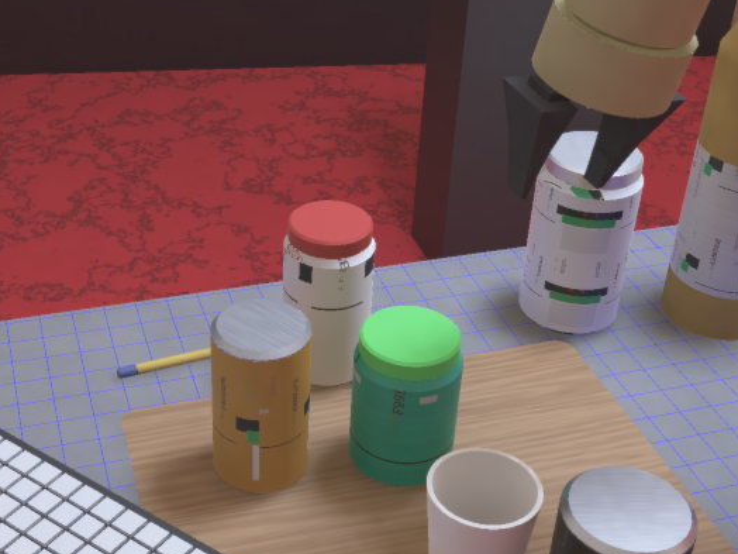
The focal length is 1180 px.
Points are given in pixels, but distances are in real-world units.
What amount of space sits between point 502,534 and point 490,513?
6.7cm

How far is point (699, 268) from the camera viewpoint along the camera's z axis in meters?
0.962

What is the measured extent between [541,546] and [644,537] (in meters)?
0.149

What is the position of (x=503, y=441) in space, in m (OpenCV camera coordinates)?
(0.097, 0.119, 0.862)

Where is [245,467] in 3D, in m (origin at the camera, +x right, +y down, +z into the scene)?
(-0.082, 0.127, 0.784)

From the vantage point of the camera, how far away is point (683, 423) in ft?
2.926

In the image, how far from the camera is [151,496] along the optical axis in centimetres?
79.3

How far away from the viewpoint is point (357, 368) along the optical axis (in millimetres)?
782

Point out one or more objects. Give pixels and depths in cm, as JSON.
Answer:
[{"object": "jar", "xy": [330, 281], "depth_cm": 84.2}, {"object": "cup", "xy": [475, 550], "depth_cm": 67.0}, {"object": "keyboard", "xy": [26, 544], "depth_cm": 72.7}]

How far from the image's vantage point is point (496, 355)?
94.8 centimetres

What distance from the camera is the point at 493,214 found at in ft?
7.469

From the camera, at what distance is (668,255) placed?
108.9 centimetres

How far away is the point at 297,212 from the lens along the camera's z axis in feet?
2.823
